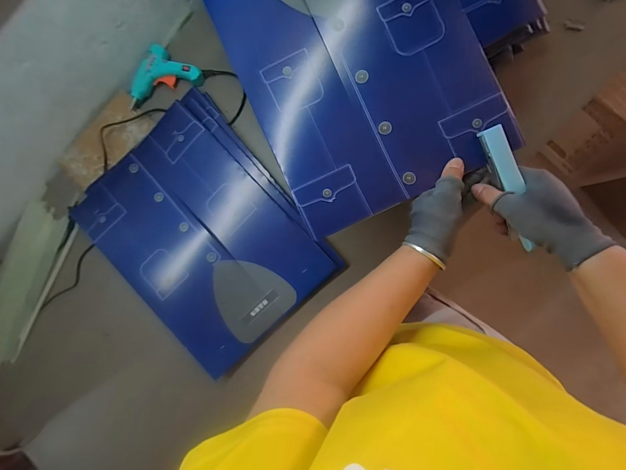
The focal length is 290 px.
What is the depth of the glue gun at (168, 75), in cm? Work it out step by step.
Edges: (131, 105), (204, 77)
Real size ≈ 13.8 cm
Size in pixels = √((204 - 131)² + (105 - 77)²) = 78 px
Depth = focal length · real size / size in pixels = 290 · 13.8 / 78 = 51.3 cm
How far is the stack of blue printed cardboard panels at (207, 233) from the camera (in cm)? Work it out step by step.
Edges: (134, 148), (285, 318)
Real size ≈ 39.2 cm
Size in pixels = √((285 - 134)² + (318 - 148)²) = 227 px
Depth = focal length · real size / size in pixels = 290 · 39.2 / 227 = 50.1 cm
